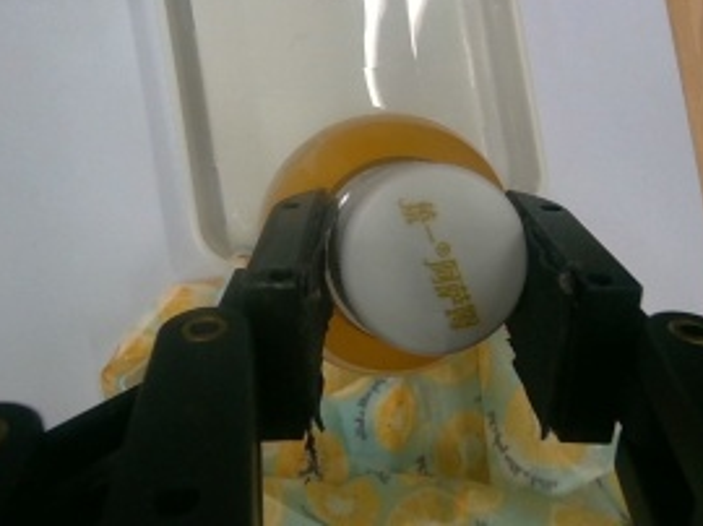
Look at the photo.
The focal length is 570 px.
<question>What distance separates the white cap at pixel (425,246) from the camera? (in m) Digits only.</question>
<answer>0.090</answer>
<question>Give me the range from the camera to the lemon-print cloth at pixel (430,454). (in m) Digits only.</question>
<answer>0.332</answer>
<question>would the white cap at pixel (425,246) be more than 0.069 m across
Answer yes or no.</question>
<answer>No</answer>
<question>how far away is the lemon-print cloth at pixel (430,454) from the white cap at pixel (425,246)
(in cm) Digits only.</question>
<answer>27.9</answer>
